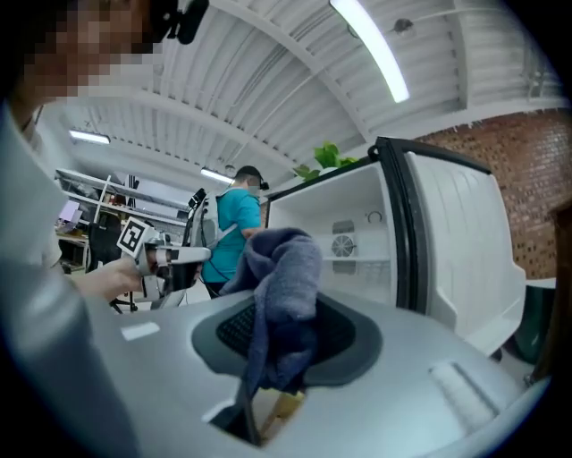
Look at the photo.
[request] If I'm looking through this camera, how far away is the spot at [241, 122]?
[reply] 1.813 meters
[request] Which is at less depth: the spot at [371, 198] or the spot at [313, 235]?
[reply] the spot at [371, 198]
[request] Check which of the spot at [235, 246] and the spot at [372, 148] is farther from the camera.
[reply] the spot at [235, 246]
